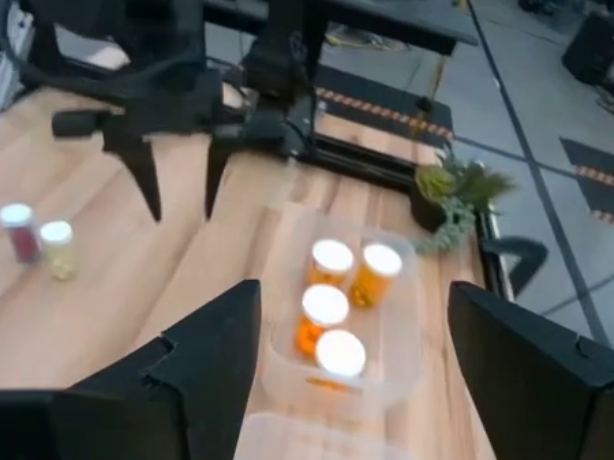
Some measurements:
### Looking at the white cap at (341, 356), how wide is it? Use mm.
approximately 45 mm

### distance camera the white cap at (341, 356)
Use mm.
approximately 390 mm

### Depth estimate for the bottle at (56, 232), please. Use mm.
approximately 422 mm

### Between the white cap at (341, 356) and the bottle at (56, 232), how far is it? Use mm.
approximately 294 mm

